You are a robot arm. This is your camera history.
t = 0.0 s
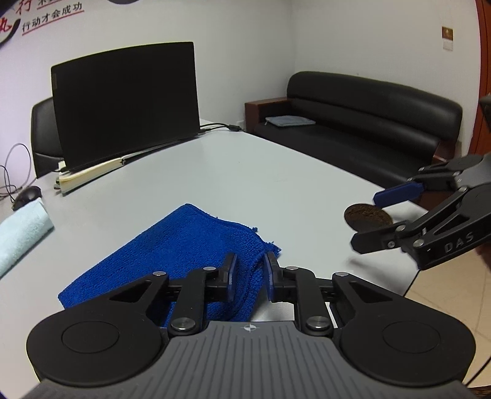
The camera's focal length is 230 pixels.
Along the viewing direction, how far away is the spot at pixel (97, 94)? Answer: 1.1 feet.
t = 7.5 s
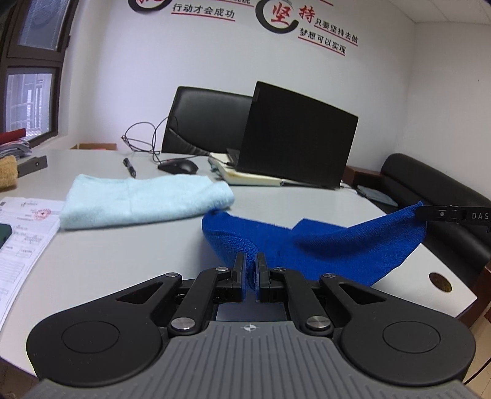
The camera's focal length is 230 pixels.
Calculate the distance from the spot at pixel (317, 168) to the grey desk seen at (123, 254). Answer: 1.7 feet.
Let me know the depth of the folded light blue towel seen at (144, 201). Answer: 1.2 feet.
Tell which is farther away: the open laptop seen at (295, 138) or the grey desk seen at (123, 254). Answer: The open laptop.
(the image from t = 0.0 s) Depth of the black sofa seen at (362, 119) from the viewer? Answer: 5.4 feet.
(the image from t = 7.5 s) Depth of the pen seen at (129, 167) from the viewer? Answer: 1.7 feet.
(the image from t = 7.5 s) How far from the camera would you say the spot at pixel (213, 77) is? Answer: 5.2 feet.
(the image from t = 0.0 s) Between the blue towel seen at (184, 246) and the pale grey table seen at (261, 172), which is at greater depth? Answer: The pale grey table.
